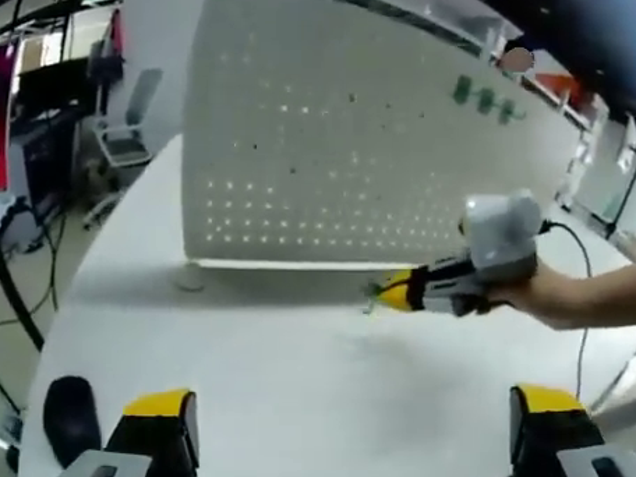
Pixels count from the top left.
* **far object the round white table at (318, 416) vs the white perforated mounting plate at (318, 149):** white perforated mounting plate
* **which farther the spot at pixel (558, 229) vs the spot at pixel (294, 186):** spot at pixel (558, 229)
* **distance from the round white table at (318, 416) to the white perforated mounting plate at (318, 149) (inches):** 12
